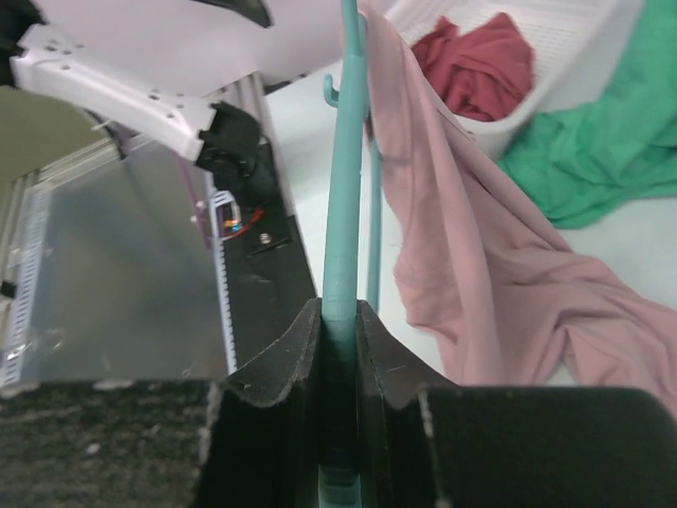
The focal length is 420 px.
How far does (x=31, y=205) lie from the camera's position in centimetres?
80.9

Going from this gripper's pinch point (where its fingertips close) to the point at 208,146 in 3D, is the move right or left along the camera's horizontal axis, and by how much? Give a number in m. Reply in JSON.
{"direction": "left", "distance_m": 0.159}

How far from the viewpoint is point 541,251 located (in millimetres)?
423

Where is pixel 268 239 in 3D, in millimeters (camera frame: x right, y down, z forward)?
(-105, -24, 577)

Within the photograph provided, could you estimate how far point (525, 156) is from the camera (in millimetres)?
486

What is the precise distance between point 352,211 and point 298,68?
0.751 metres

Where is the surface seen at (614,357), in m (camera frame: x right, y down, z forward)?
(0.238, 0.088, 0.360)

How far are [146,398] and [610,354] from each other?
0.419m

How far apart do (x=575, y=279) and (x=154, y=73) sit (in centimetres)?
74.7

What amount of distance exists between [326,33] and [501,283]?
57.8 cm

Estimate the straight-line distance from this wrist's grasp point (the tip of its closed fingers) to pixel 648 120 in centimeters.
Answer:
37.9

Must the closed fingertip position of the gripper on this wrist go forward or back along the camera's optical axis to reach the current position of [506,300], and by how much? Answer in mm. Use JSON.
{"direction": "forward", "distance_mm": 274}

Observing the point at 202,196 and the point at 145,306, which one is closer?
the point at 145,306

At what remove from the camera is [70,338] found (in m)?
0.610

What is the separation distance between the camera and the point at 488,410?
33 mm

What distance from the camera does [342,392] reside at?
0.371 ft

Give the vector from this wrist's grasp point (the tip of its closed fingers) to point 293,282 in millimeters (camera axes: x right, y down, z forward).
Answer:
(-63, 16, 386)

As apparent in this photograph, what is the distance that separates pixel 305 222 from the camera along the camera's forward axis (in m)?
0.579

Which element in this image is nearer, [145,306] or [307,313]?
[307,313]

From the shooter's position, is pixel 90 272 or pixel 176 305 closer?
pixel 176 305

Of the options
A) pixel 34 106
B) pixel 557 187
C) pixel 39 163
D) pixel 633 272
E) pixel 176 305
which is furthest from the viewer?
pixel 39 163

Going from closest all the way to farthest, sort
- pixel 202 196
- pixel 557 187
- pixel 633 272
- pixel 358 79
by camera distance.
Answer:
pixel 358 79 < pixel 633 272 < pixel 557 187 < pixel 202 196

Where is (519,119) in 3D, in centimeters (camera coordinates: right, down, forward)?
(18.0, -14.0, 41.8)

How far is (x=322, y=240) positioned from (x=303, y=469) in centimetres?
49.4

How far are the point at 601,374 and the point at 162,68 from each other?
798 millimetres

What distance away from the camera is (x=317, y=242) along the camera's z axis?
55.7 cm

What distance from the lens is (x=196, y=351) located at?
530mm
